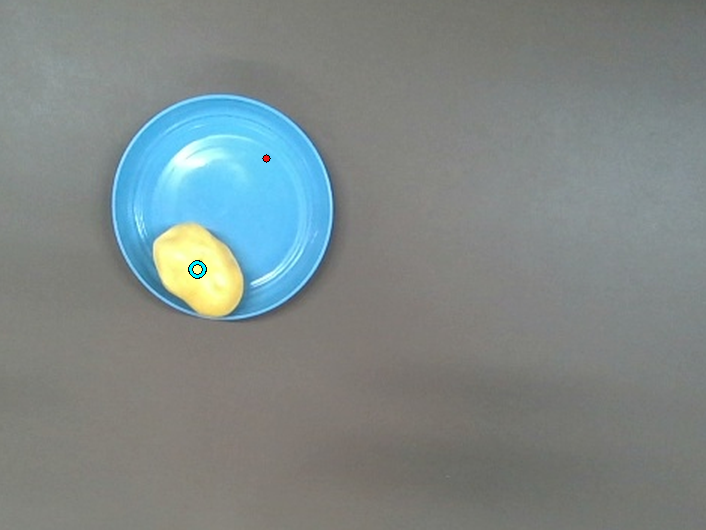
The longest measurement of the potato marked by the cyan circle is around 9cm.
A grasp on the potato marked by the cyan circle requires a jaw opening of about 6cm.
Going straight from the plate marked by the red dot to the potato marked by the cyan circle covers 12cm.
